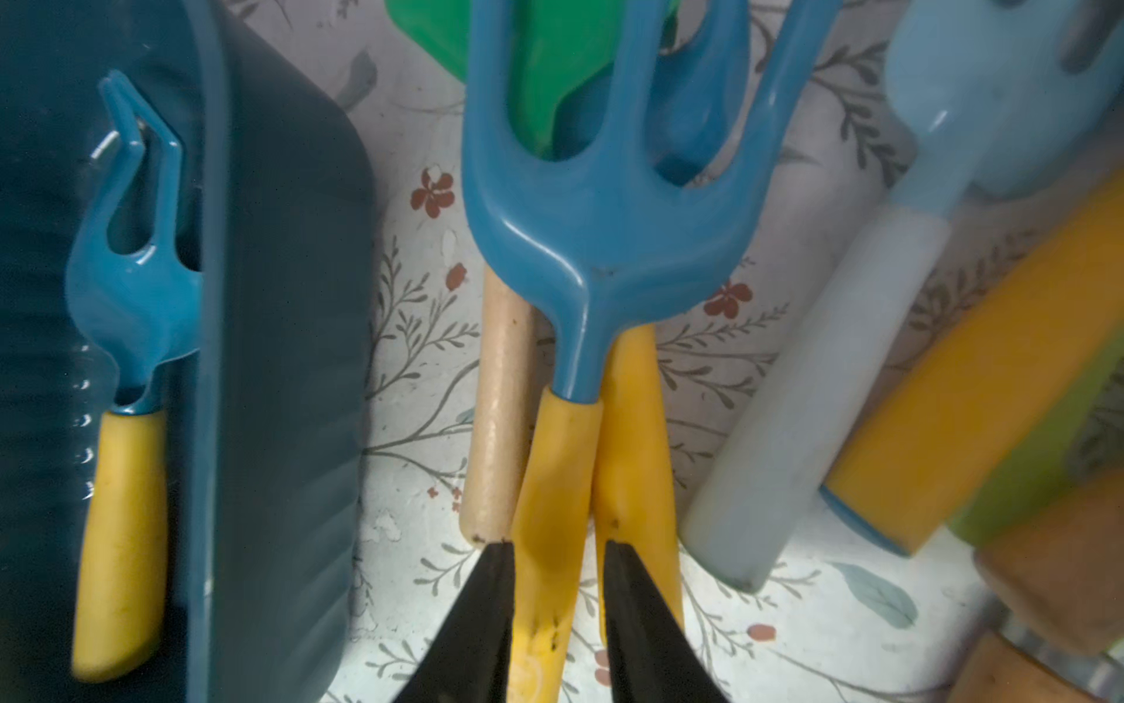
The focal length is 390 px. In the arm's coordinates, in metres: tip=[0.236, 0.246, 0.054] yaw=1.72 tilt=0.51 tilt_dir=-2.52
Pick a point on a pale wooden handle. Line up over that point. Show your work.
Pale wooden handle: at (501, 426)
Where the gripper would land: (564, 555)
Offset right in the picture ≈ -0.023 m
Offset up in the picture ≈ 0.028 m
Picture right, in the arm's axes = (cos(yaw), sin(yaw)) = (cos(1.72), sin(1.72)) = (-0.149, 0.989)
Picture up, in the arm's axes = (-sin(yaw), cos(yaw)) = (-0.989, -0.149)
Move = offset right * picture right + offset up * picture up = -0.023 * (-0.149, 0.989) + 0.028 * (-0.989, -0.149) = (-0.024, -0.027) m
New position = tip + move = (0.236, 0.246) + (-0.024, -0.027) = (0.212, 0.219) m
Distance to move = sqrt((-0.024)^2 + (-0.027)^2) = 0.036 m
Lined up already (within 0.02 m)? 0.036 >= 0.02, so no
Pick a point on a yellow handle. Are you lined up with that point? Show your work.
Yellow handle: at (123, 572)
Where the gripper would land: (564, 555)
Offset right in the picture ≈ -0.172 m
Offset up in the picture ≈ -0.032 m
Picture right, in the arm's axes = (cos(yaw), sin(yaw)) = (cos(1.72), sin(1.72)) = (-0.149, 0.989)
Picture up, in the arm's axes = (-sin(yaw), cos(yaw)) = (-0.989, -0.149)
Move = offset right * picture right + offset up * picture up = -0.172 * (-0.149, 0.989) + (-0.032) * (-0.989, -0.149) = (0.057, -0.165) m
New position = tip + move = (0.236, 0.246) + (0.057, -0.165) = (0.293, 0.081) m
Distance to move = sqrt(0.057^2 + (-0.165)^2) = 0.175 m
Lined up (within 0.02 m)? 0.175 >= 0.02, so no
